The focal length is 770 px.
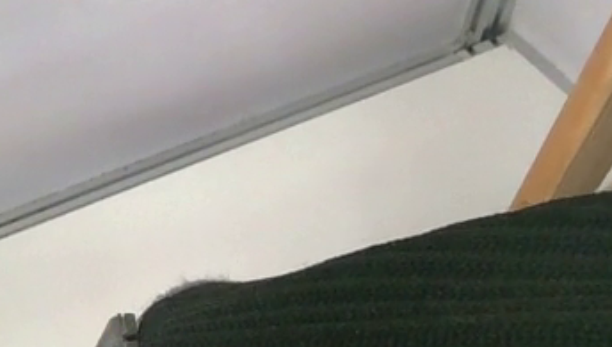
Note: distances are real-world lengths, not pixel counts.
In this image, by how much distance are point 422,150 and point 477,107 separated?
0.08m

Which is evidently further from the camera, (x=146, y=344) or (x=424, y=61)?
(x=424, y=61)

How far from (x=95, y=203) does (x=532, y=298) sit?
582 millimetres

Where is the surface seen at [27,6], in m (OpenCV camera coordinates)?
(-0.209, -0.126, 0.560)

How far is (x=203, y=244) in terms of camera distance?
628 mm

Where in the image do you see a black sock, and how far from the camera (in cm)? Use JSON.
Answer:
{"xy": [536, 301], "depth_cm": 10.3}

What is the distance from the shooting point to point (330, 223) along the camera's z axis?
0.66 meters

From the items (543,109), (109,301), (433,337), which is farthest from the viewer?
(543,109)

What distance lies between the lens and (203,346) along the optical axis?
104 mm

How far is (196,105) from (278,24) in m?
0.10

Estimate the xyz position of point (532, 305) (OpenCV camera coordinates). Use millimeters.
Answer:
(28, 17, 103)

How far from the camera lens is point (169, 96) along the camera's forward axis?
0.70 m

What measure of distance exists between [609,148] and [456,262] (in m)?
0.30

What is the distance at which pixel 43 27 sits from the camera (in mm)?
580

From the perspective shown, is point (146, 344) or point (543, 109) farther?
point (543, 109)

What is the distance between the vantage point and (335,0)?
731mm

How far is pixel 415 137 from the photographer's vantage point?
0.73 metres

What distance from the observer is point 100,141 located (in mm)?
692
